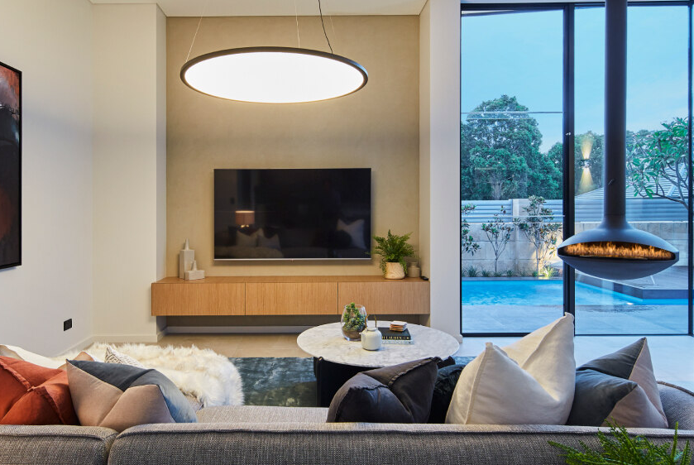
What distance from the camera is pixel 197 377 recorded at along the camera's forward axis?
213 centimetres

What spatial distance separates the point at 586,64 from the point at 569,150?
0.78 m

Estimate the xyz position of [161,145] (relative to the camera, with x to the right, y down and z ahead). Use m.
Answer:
(-1.74, -0.82, 4.08)

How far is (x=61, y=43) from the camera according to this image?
333cm

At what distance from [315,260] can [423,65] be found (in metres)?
2.10

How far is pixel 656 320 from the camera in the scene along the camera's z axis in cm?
440

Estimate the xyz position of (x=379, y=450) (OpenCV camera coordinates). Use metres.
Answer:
(0.07, 0.47, 1.00)

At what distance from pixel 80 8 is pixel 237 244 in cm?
242

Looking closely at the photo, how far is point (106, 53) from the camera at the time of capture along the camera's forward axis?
384cm

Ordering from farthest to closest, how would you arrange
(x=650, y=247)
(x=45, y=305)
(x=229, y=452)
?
(x=45, y=305) > (x=650, y=247) > (x=229, y=452)

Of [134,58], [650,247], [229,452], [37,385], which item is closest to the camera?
[229,452]

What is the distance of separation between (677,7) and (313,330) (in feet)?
14.5

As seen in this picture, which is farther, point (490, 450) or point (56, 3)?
point (56, 3)

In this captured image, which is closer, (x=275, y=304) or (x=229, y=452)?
(x=229, y=452)

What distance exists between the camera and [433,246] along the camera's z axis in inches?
161

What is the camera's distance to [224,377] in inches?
94.3

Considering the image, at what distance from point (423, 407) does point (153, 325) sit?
3.38 m

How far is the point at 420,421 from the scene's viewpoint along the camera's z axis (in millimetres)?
1221

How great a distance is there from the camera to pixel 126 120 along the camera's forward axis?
3.89 meters

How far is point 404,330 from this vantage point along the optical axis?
2.86 meters

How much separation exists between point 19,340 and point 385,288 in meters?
2.80

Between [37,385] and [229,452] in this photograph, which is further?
[37,385]

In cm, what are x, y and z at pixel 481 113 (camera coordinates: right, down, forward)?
(123, -110, 428)
